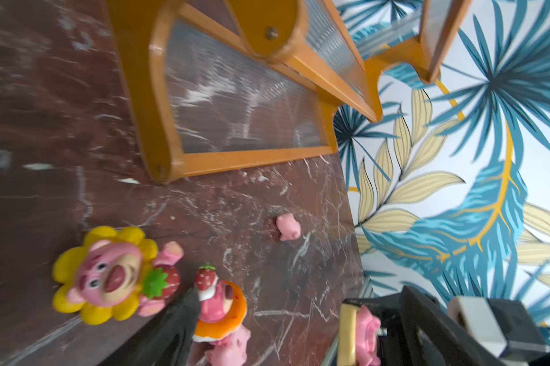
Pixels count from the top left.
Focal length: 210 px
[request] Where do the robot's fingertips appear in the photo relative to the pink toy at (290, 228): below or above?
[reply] below
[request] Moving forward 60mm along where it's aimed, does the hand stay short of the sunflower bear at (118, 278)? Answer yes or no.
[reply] no
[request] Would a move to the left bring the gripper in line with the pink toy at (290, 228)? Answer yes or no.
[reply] yes
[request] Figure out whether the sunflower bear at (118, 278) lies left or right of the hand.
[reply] left
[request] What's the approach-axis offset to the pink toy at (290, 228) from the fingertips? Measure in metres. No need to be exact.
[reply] about 0.20m
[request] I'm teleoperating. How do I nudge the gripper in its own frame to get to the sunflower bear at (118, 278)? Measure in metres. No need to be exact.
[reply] left: 0.12m, then down: 0.03m, then forward: 0.03m
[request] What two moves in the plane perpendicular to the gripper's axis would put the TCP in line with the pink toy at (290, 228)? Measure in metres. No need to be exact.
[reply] left: 0.01m, then down: 0.13m
